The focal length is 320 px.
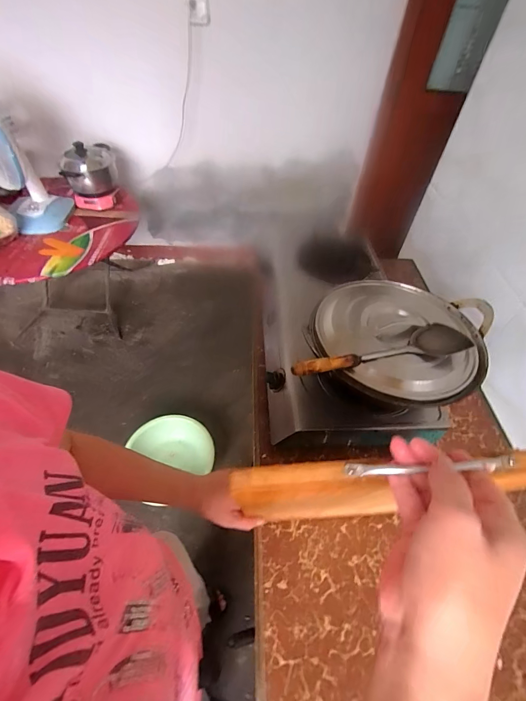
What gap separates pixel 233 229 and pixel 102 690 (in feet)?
7.54

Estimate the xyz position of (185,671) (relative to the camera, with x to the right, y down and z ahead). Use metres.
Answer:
(-0.080, 0.330, 0.339)

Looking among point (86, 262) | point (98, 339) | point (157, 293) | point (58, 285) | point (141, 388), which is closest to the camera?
point (86, 262)

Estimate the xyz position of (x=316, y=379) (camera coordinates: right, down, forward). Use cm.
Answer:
(12.2, 6.4, 73.6)

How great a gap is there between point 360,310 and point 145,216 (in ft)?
6.46

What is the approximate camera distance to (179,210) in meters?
2.20

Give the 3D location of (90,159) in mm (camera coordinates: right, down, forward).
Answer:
(-848, -944, 1576)

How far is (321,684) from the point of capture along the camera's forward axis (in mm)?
512

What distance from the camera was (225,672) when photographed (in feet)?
3.34

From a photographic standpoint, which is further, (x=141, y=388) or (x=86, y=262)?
(x=141, y=388)

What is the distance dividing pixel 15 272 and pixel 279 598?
1.52 meters

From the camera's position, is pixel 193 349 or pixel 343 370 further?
pixel 193 349

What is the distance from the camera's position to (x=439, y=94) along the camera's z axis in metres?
1.63

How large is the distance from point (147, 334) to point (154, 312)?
0.18 m

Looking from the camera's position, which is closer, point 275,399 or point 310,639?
point 310,639

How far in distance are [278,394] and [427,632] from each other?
2.018ft

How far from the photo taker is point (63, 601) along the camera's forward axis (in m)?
0.22

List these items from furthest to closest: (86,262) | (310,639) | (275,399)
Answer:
(86,262), (275,399), (310,639)

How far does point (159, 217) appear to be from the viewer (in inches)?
86.18

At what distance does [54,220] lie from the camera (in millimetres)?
1593

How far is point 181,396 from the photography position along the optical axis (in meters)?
1.73

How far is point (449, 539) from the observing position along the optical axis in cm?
16.2

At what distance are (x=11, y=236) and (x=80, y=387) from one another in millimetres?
784
